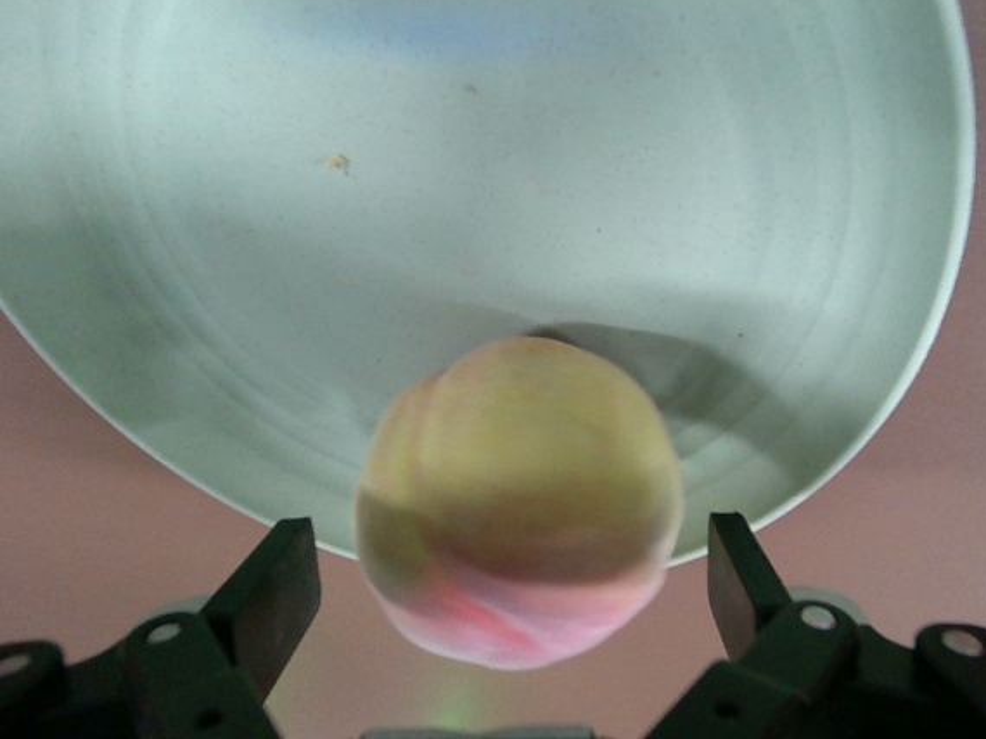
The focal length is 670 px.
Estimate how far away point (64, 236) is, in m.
0.173
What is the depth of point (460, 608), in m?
0.139
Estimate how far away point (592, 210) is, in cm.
15.6
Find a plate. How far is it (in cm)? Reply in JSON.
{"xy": [324, 151], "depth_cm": 15.9}
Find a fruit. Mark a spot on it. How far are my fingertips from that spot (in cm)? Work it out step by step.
Where the fingertips would meet: at (513, 570), depth ≈ 16.4 cm
Fruit: at (521, 506), depth ≈ 13.5 cm
Forward = object depth - fingertip depth = 13.5 - 16.4 = -2.9 cm
Right of the fingertips ≈ 0.3 cm
Down from the fingertips ≈ -2.3 cm
Distance = sqrt(forward^2 + right^2 + down^2) = sqrt((-2.9)^2 + 0.3^2 + (-2.3)^2) = 3.7 cm
